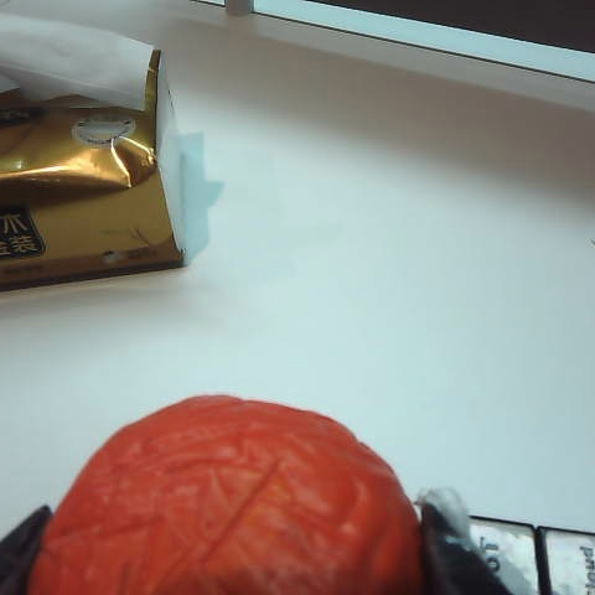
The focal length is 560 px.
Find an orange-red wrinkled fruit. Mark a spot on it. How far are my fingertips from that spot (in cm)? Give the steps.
Where the fingertips would meet: pixel (242, 515), depth ≈ 9.6 cm
Orange-red wrinkled fruit: pixel (222, 495), depth ≈ 8.4 cm
Forward = object depth − fingertip depth = 8.4 − 9.6 = -1.2 cm
Right of the fingertips ≈ -0.2 cm
Down from the fingertips ≈ -0.7 cm
Total distance = √(forward² + right² + down²) = √((-1.2)² + (-0.2)² + (-0.7)²) = 1.4 cm
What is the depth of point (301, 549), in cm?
7.9
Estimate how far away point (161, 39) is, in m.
0.43
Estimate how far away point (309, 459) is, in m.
0.09
